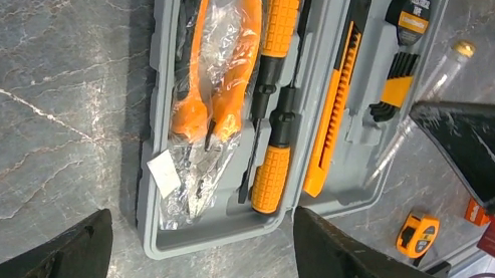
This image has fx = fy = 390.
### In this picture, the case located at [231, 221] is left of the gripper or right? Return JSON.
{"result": "right"}

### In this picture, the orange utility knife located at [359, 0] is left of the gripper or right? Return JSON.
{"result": "right"}

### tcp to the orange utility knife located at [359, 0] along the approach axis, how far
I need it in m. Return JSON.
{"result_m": 0.173}

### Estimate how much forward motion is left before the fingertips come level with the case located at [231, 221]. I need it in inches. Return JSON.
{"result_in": 3.1}

